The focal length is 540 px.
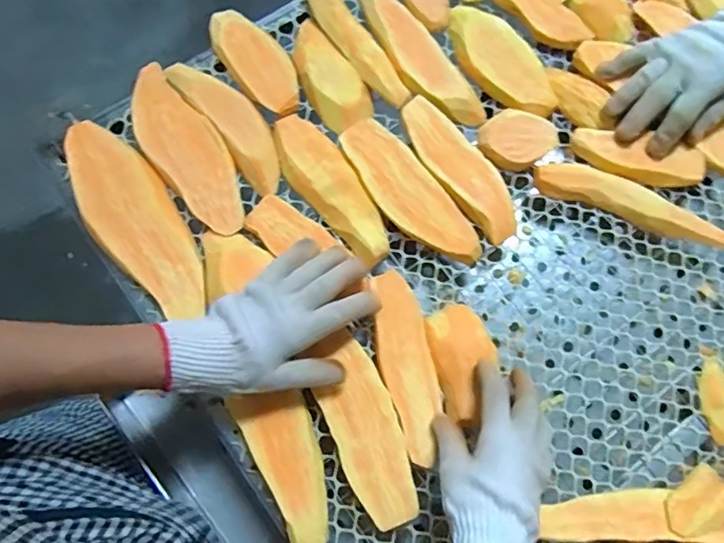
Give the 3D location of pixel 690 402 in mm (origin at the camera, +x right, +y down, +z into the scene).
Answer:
(305, 121, 482)

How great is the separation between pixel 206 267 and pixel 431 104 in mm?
280

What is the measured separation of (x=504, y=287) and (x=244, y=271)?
0.26 metres

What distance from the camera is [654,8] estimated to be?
57.3cm

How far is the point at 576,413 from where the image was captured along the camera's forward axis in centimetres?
49.4

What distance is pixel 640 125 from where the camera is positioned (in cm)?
53.6

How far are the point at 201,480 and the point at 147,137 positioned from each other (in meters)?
0.34

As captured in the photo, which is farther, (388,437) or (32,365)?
(388,437)

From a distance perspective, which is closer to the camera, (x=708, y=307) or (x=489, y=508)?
(x=489, y=508)

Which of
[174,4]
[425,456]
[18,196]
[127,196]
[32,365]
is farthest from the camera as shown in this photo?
[174,4]

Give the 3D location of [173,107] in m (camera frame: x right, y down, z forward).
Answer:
(-0.186, -0.162, 0.554)

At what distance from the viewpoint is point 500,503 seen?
15.38 inches

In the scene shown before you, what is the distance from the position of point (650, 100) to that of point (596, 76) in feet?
0.22

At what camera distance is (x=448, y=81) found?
22.07 inches

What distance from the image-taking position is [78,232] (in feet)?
4.80

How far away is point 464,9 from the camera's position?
1.921ft

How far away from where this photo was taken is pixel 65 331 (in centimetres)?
39.4

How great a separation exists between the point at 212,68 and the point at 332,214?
0.663ft

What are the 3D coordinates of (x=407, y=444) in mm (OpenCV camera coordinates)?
(40, 151, 472)

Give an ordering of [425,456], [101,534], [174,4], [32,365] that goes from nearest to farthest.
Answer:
[101,534], [32,365], [425,456], [174,4]

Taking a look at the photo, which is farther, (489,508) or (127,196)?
(127,196)

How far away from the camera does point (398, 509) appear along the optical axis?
462 mm

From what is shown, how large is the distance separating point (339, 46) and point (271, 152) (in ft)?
0.43
